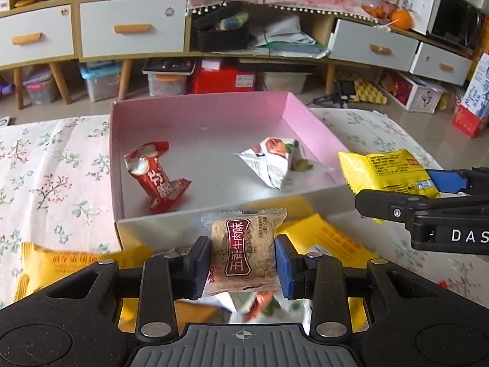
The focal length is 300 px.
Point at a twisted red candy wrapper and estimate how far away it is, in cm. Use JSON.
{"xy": [155, 179], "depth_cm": 26.4}
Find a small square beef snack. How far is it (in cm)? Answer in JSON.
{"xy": [243, 251], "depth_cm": 13.5}
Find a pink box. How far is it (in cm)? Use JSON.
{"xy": [300, 118], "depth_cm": 40.6}
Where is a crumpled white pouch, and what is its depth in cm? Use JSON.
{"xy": [273, 163], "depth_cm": 28.7}
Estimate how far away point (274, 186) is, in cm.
30.0
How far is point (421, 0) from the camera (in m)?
1.047
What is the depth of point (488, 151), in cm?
124.7
